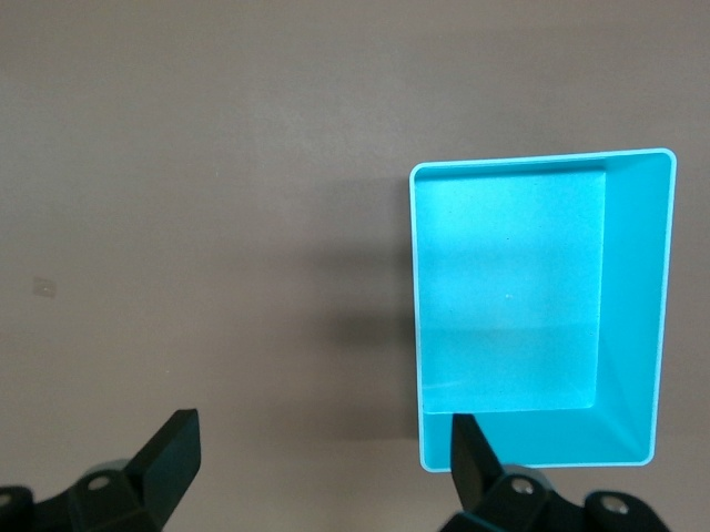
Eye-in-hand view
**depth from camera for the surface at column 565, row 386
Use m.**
0.530 meters

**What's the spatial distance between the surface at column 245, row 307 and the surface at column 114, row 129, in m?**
0.261 meters

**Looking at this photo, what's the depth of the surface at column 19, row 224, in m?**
0.525 meters

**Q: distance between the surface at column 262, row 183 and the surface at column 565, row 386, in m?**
0.445 meters

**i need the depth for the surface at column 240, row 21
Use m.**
0.477 meters

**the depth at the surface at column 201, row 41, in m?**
0.481 meters

